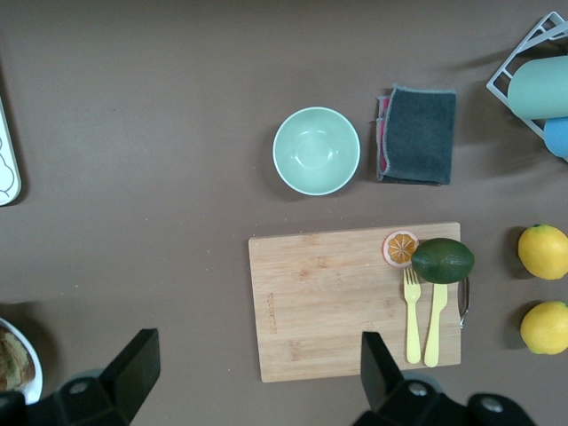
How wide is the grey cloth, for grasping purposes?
11.3 cm
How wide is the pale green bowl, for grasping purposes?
11.9 cm
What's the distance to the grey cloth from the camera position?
50.5 cm
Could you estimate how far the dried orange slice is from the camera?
52.4 cm
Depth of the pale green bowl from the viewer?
51.0 cm
